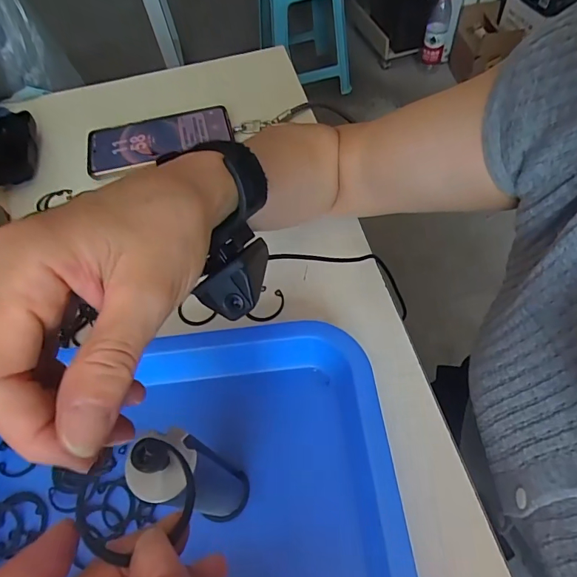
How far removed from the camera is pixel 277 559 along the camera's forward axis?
10.49 inches

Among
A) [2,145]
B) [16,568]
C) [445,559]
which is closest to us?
[16,568]

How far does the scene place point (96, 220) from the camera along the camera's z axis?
0.142 meters

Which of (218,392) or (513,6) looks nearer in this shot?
(218,392)

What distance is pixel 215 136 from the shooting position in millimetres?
481

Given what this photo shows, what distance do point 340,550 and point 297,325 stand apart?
0.148 metres

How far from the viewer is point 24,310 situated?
0.419 ft

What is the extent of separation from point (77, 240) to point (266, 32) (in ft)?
7.225

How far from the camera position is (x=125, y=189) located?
0.160 metres

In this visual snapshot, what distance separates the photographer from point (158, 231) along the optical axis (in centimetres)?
15.4

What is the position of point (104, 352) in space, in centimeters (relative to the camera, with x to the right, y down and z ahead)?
(-5.9, 2.1, 13.5)

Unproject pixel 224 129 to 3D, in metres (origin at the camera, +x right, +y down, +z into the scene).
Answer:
(-0.074, -0.182, 0.482)

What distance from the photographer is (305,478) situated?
292 millimetres

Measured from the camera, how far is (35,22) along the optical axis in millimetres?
550

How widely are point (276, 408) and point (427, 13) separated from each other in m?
1.742

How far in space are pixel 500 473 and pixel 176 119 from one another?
467 millimetres

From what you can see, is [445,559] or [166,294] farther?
[445,559]

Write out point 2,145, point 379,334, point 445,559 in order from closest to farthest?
point 445,559, point 379,334, point 2,145

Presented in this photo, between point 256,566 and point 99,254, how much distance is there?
0.227 metres

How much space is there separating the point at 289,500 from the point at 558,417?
0.174m

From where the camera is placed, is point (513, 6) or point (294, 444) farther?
point (513, 6)

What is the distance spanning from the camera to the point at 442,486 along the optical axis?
0.909 ft

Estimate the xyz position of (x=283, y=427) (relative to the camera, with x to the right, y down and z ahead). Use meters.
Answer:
(-0.004, 0.101, 0.306)
